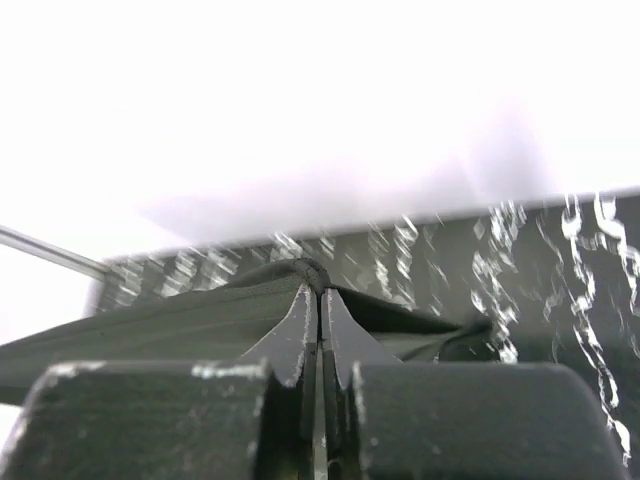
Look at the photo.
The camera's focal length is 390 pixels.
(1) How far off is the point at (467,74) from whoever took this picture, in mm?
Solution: 349 mm
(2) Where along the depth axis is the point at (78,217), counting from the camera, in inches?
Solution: 27.5 in
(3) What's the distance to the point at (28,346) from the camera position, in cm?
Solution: 28.7 cm
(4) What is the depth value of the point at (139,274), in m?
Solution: 0.848 m
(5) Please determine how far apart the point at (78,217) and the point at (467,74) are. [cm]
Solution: 67.6 cm
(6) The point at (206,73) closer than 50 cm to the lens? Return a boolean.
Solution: true
